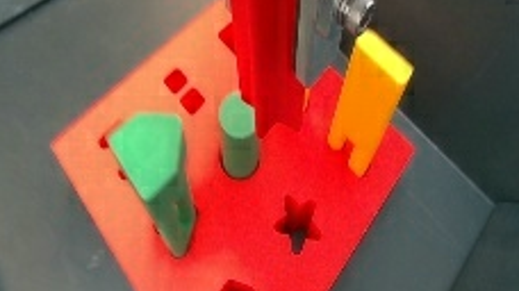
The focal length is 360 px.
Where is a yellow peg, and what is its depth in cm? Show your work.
Position in the image: (376, 78)
Edge pixels: (342, 93), (390, 115)
Apparent size = √((390 - 342)² + (115 - 93)²) = 53 px
True size ≈ 3.8 cm
Depth = focal length · true size / apparent size = 360 · 3.8 / 53 = 25.8 cm
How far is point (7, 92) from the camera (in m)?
0.388
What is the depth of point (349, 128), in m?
0.289
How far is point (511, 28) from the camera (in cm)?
28.6
